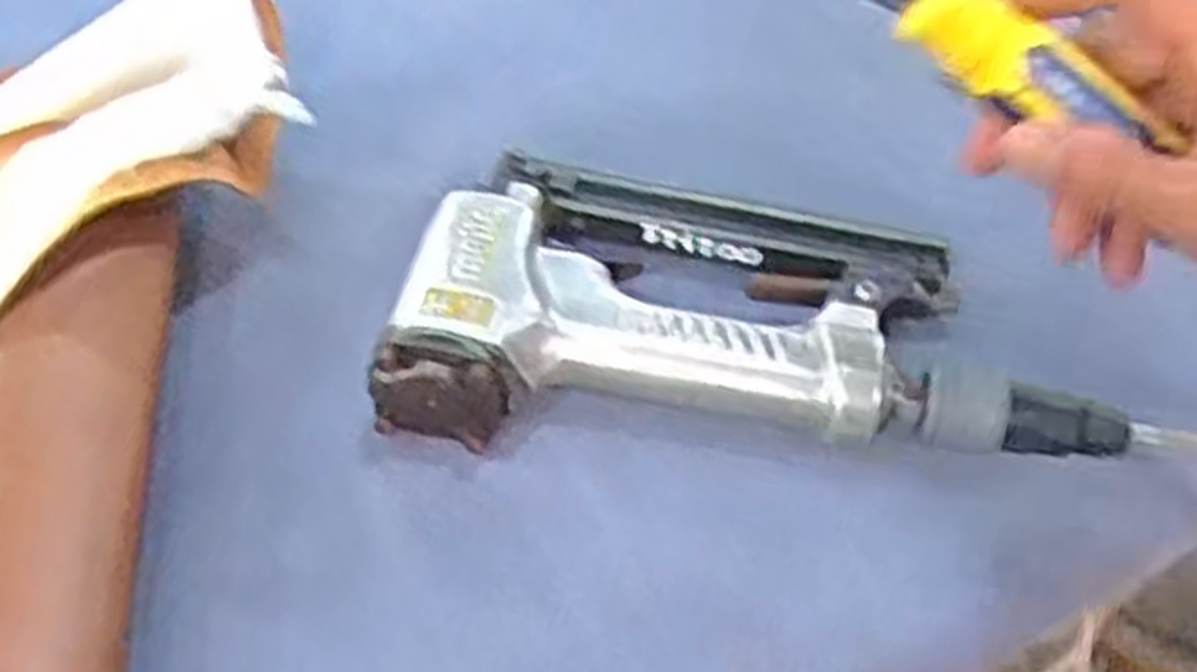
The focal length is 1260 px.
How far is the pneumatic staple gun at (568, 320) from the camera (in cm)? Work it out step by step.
Endpoints: (376, 415), (1130, 420)
Physical size ≈ 27.5 cm
Apparent size = sqrt((1130 - 376)^2 + (420 - 415)^2) = 754 px
Depth = focal length * physical size / apparent size = 1260 * 27.5 / 754 = 46.0 cm
